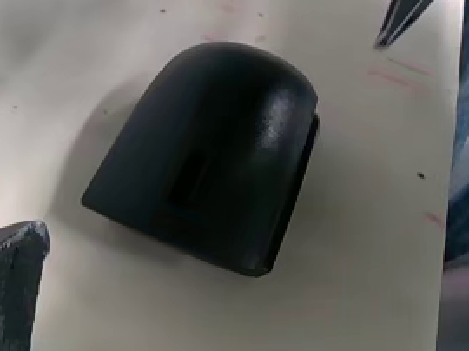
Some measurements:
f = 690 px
distance from camera to the mouse located at 211,153?
A) 148 millimeters
B) 101 millimeters
C) 217 millimeters
C
the mouse located at 211,153, width
A) 62 millimeters
B) 125 millimeters
A
